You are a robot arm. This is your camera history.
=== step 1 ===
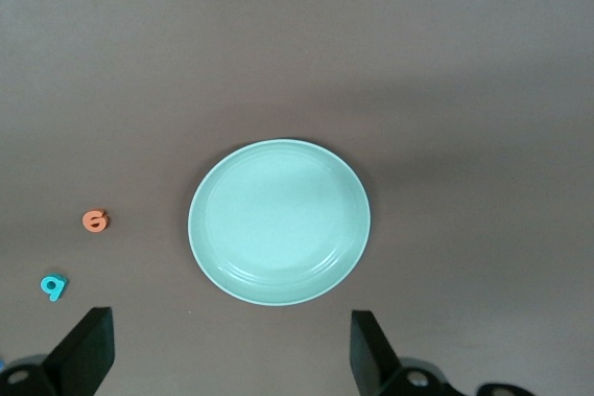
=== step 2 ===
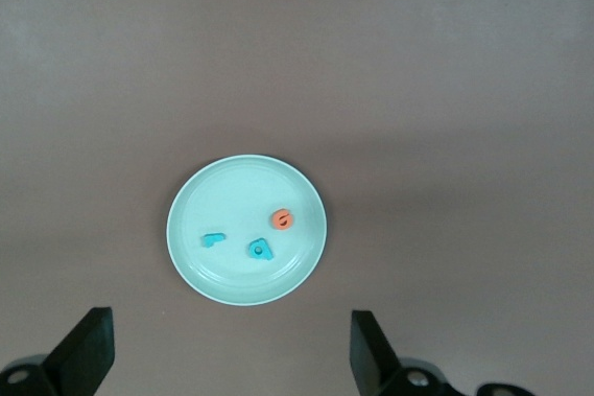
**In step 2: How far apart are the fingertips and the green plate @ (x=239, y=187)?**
346 mm.

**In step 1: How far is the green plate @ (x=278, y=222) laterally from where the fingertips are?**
Right: 33 mm.

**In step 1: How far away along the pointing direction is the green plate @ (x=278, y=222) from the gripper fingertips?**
294 mm.

